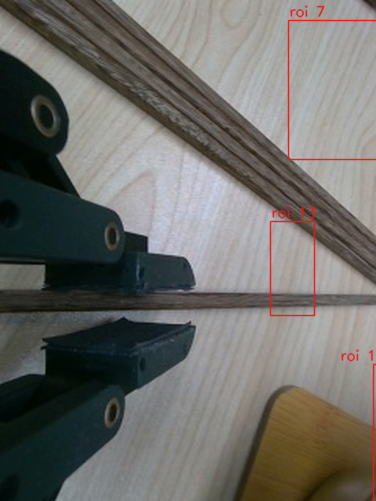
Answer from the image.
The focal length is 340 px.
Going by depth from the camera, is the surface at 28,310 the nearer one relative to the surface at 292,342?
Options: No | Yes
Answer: Yes
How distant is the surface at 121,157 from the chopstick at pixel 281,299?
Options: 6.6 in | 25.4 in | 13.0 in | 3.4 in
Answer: 3.4 in
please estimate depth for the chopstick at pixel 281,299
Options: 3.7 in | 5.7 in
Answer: 5.7 in
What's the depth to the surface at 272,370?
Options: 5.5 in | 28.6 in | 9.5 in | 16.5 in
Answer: 5.5 in
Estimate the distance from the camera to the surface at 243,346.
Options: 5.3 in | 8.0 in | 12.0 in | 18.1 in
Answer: 5.3 in
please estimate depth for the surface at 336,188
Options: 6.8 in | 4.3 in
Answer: 6.8 in
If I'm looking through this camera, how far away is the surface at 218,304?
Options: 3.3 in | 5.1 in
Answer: 5.1 in
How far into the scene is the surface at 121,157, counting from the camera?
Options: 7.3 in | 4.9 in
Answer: 4.9 in
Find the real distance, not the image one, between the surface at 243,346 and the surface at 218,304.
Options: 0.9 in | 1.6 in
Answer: 0.9 in
